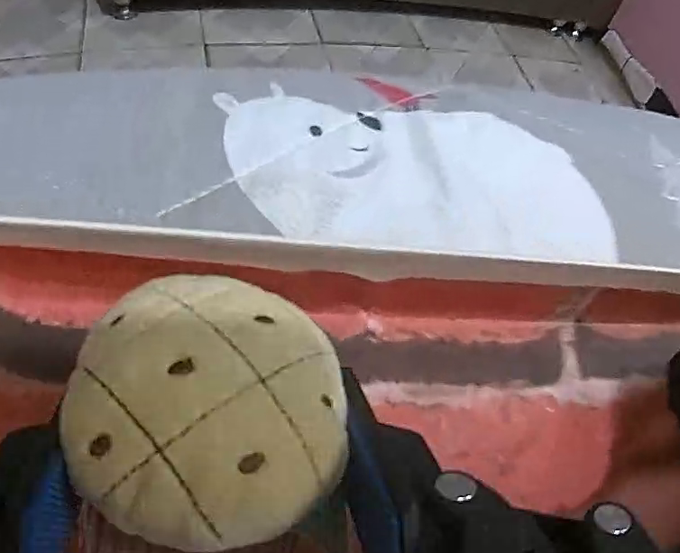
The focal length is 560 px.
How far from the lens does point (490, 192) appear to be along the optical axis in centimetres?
20.3

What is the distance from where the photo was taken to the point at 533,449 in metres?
0.162

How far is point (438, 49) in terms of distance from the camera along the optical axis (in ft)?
4.811

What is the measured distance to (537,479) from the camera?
0.158 m

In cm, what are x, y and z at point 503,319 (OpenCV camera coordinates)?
(5.5, 1.5, 17.9)

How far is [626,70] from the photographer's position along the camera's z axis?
1633 mm

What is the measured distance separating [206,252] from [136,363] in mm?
51

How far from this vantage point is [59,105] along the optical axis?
0.177m

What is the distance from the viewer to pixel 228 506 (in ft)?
0.270

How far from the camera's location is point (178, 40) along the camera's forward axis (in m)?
1.246

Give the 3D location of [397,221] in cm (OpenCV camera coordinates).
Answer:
(2.0, -1.8, 18.6)

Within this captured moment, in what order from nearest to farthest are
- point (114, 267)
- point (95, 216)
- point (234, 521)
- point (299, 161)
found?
point (234, 521) < point (114, 267) < point (95, 216) < point (299, 161)

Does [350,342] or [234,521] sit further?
[350,342]

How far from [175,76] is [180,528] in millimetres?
167

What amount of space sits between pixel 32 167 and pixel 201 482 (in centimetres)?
13.3

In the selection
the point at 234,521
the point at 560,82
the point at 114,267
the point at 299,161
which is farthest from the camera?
the point at 560,82

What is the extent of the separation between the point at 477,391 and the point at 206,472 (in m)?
0.105

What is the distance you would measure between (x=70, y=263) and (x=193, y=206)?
4.7cm

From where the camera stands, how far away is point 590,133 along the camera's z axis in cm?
24.1

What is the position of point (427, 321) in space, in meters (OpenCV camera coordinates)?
(0.027, 0.014, 0.172)

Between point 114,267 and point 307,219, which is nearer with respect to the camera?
point 114,267

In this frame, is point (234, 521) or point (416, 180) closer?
point (234, 521)
